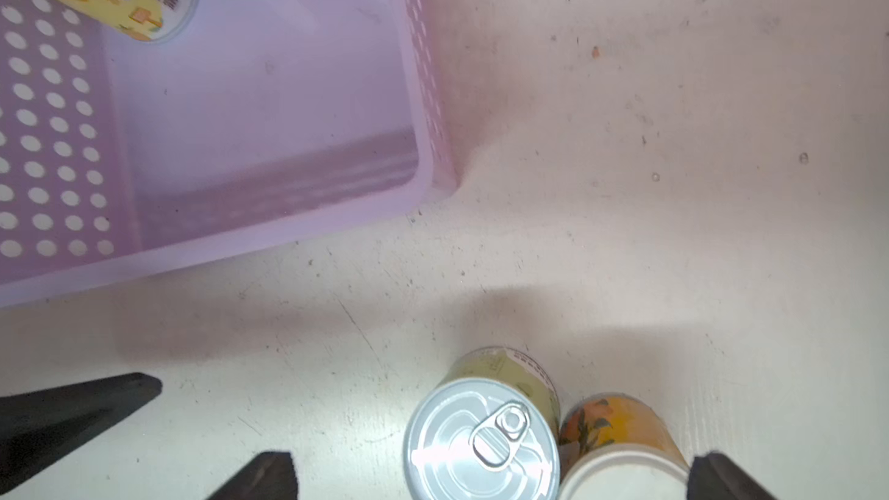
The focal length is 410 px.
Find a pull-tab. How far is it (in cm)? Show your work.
Pixel: (496, 439)
Edge pixels: (478, 459), (527, 411)
Apparent size = sqrt((527 - 478)**2 + (459 - 411)**2) = 69 px
Physical size ~ 3.3 cm
Distance = focal length * physical size / apparent size = 410 * 3.3 / 69 = 19.6 cm
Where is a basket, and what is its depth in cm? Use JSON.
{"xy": [142, 160], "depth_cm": 29.2}
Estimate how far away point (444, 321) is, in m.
0.26
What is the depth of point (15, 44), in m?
0.24
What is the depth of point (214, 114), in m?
0.28
